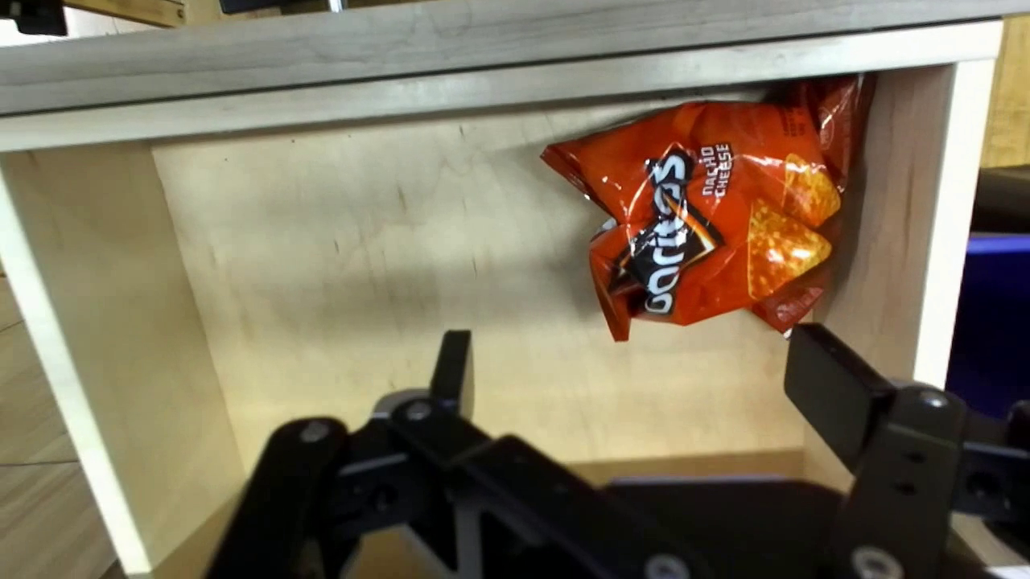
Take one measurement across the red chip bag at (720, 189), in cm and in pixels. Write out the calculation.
Physical size ~ 9.5 cm
Edge pixels: (704, 101), (742, 309)
Size in the image = sqrt((742 - 704)**2 + (309 - 101)**2) = 211 px
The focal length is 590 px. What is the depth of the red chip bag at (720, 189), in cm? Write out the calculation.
Depth = focal length * physical size / size in the image = 590 * 9.5 / 211 = 26.6 cm
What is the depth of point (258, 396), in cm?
34.9
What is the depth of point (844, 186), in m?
0.258
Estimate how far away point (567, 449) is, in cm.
35.3
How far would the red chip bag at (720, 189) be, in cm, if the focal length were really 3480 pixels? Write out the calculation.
Depth = focal length * physical size / size in the image = 3480 * 9.5 / 211 = 156.7 cm
